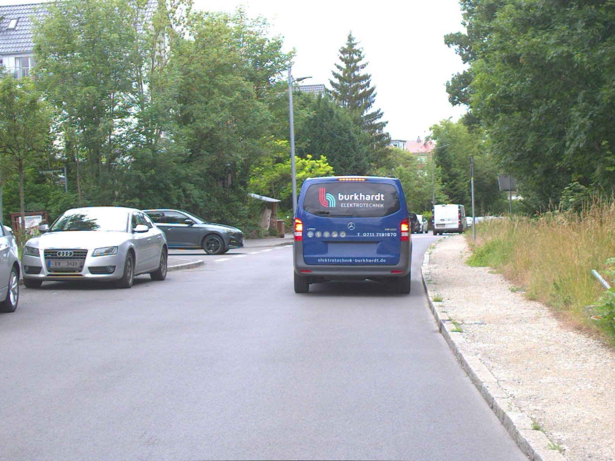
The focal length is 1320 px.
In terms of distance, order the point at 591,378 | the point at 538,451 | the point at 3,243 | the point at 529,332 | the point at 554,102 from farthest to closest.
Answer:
the point at 554,102 → the point at 3,243 → the point at 529,332 → the point at 591,378 → the point at 538,451

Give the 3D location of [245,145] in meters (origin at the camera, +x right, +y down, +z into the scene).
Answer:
(-2.57, -3.51, 54.47)

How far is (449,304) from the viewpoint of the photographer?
1761 cm

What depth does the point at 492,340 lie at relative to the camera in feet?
44.4

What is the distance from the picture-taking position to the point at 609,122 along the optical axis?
33.4 metres

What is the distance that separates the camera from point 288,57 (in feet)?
195

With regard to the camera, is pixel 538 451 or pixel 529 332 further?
pixel 529 332

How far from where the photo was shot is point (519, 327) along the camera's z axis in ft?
48.7

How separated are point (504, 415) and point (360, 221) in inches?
422

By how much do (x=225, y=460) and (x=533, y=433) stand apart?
1.97m

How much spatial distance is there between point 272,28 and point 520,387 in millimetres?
51779

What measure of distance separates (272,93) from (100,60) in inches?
459

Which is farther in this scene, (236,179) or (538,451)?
(236,179)

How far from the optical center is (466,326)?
14733mm

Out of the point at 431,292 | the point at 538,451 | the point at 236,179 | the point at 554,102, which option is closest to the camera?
the point at 538,451

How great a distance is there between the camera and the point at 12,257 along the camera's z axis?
53.4 feet

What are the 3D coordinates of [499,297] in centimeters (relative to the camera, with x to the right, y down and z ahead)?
(279, 96, 1920)

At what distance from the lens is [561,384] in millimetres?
10397

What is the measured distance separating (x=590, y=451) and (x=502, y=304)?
32.9 feet

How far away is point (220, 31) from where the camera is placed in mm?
51672

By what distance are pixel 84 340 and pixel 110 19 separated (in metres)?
38.3

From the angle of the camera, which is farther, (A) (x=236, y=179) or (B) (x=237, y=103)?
(A) (x=236, y=179)

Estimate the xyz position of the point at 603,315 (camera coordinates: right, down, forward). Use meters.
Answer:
(2.99, 0.85, 13.35)
